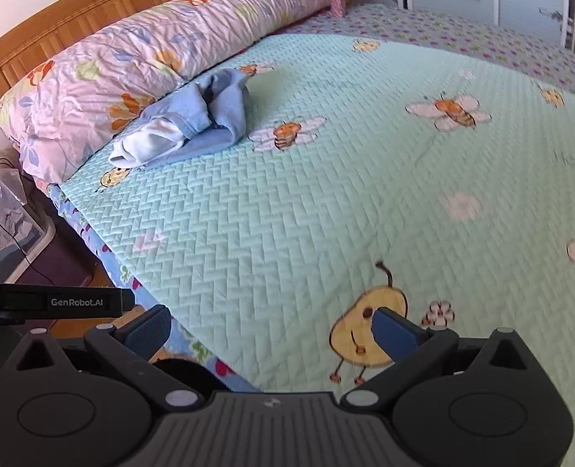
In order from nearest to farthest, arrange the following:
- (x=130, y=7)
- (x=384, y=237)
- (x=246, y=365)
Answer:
(x=246, y=365), (x=384, y=237), (x=130, y=7)

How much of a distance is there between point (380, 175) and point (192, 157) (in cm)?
34.7

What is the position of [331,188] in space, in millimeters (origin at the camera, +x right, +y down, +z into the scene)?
(63, -64, 437)

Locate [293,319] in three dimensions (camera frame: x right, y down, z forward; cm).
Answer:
(0.6, 9.1, 31.6)

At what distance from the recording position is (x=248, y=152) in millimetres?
534

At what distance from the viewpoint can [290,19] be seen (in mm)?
1071

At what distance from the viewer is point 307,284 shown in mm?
341

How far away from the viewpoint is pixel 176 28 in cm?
77.1

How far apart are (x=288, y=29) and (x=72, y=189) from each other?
1.083 m

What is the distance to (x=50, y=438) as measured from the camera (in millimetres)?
34

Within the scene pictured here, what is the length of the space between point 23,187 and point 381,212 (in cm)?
109.6

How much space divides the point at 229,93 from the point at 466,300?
22.26 inches

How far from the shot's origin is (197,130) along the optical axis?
55.2 cm

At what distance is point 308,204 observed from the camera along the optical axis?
1.387ft

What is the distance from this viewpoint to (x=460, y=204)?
37.4cm

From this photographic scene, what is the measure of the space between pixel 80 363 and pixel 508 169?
1.813ft

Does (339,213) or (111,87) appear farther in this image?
(111,87)

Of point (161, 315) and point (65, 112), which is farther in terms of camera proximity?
point (65, 112)

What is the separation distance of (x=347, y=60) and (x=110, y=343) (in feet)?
2.896

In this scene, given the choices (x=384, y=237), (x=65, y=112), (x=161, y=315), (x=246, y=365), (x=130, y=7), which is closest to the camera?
(x=161, y=315)

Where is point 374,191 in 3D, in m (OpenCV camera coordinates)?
(0.123, -0.059, 0.418)

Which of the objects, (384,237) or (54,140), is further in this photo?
(54,140)

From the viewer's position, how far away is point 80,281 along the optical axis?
103.1 centimetres
